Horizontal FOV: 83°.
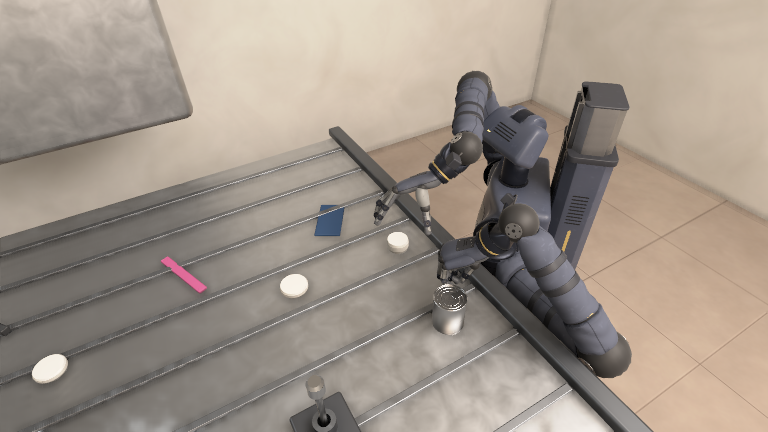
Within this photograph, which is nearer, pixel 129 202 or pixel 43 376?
pixel 43 376

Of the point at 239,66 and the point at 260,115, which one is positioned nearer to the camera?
the point at 239,66

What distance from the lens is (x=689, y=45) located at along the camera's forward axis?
222.9cm

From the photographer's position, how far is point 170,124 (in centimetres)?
208.8

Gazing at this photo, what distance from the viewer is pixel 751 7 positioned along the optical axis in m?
1.958

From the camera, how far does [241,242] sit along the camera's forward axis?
1140 mm

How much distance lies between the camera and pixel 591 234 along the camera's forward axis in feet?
7.056

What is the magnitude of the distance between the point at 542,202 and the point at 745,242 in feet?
5.371

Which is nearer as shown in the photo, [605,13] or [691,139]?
[691,139]

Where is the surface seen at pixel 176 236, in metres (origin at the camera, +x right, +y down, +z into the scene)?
(-0.561, 0.055, 1.177)

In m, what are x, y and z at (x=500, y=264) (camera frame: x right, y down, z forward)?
(0.274, 0.114, 1.024)

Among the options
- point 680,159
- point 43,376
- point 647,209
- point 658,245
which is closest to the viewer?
point 43,376

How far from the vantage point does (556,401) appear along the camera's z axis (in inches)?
31.45

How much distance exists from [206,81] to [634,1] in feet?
7.563

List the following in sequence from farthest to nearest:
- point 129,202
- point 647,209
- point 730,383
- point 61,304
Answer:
1. point 647,209
2. point 730,383
3. point 129,202
4. point 61,304

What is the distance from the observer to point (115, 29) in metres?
1.138

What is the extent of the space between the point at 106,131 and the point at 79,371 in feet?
2.311

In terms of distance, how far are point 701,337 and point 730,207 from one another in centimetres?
97.1

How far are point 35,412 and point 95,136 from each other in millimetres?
764

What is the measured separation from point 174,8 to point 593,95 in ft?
5.604

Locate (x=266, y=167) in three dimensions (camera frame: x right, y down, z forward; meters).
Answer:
(-0.383, -0.158, 1.422)

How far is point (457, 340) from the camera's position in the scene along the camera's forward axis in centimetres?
90.7

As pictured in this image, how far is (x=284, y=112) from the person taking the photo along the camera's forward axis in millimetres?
2349
